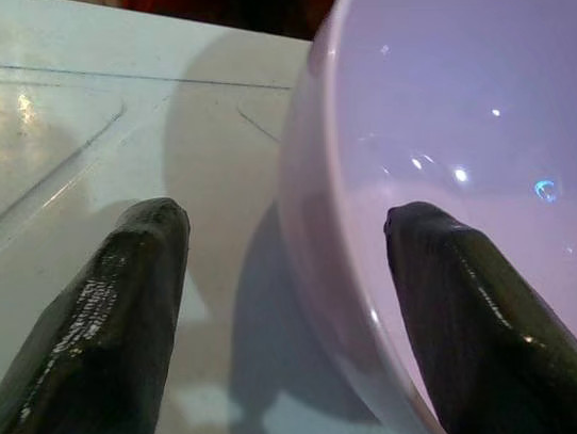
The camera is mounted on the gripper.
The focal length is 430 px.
Which object, the spot at pixel [122, 147] or the spot at pixel [367, 314], has more distance to the camera? -> The spot at pixel [122, 147] is the farther one.
am i right that the spot at pixel [73, 306] is further from camera than the spot at pixel [389, 185]
Return a boolean. -> false
Compute the depth of the spot at pixel [220, 279] in camera coordinates. -> Roughly 129 mm.
Next, the distance between the spot at pixel [35, 69] and the spot at pixel [389, 185]. -> The distance is about 126 mm.
Does the spot at pixel [35, 69] fall at a range of less than 60 mm from the camera? Return a boolean. -> false
Work out how far the spot at pixel [167, 151] is from the spot at pixel [220, 279]. -> I'd say 46 mm.
Length of the straight line joining the spot at pixel [367, 314] and the spot at pixel [122, 147]? -> They're about 92 mm apart.
How far into the scene is the spot at pixel [167, 151], counting from the camera? -> 141 mm, roughly.
